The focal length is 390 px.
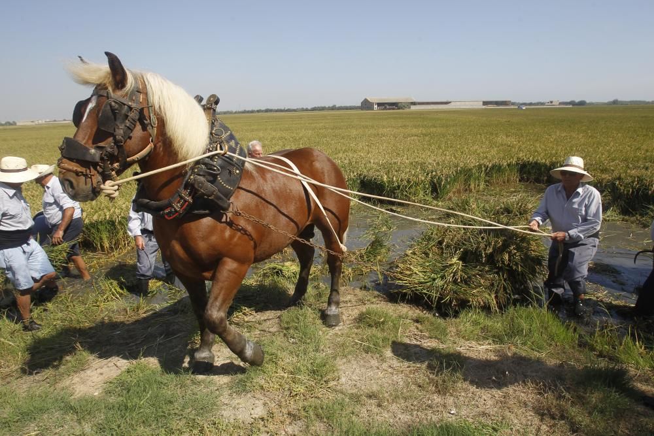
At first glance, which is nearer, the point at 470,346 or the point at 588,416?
the point at 588,416

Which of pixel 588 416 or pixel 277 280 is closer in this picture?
pixel 588 416

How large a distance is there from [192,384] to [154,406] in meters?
0.37

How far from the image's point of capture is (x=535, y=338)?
12.2ft

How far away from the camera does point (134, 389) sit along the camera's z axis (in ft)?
10.3

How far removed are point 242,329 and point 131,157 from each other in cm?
236

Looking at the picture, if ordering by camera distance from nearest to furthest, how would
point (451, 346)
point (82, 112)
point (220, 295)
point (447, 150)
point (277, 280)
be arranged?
point (82, 112) < point (220, 295) < point (451, 346) < point (277, 280) < point (447, 150)

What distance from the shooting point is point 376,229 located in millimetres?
6562

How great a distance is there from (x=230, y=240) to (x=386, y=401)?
5.72 ft

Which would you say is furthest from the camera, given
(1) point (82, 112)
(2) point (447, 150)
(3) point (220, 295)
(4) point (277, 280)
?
(2) point (447, 150)

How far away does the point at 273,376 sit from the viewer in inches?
130

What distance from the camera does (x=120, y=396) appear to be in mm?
3117

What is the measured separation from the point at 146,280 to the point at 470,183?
8.99 m

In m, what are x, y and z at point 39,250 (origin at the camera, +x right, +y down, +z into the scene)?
(-3.66, 0.42, 4.93)

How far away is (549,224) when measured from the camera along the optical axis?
596 centimetres

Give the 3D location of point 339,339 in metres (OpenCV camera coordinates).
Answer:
(0.13, 1.25, 3.96)

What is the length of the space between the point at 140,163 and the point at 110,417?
187 cm

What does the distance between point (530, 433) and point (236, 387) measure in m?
2.21

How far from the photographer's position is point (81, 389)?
3312 mm

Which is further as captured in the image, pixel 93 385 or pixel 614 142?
pixel 614 142

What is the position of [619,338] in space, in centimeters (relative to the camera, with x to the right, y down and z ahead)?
(300, 123, 397)

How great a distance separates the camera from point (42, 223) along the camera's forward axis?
6.12 m

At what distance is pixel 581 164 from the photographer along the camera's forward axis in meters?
4.37
